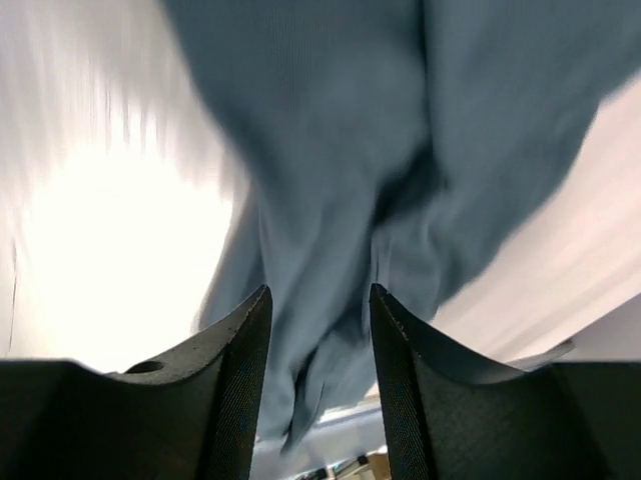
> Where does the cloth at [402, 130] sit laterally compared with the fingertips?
The left-right offset of the cloth at [402, 130] with respect to the end effector is 3.8 cm right.
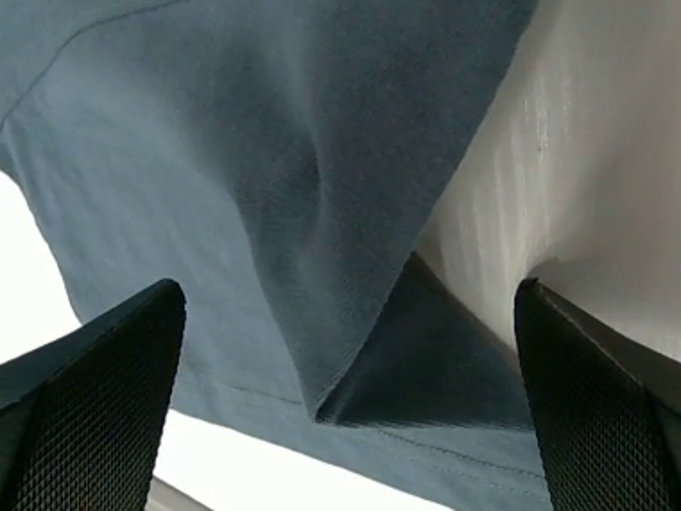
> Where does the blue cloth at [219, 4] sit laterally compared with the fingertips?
The left-right offset of the blue cloth with respect to the end effector is 3.0 cm left.
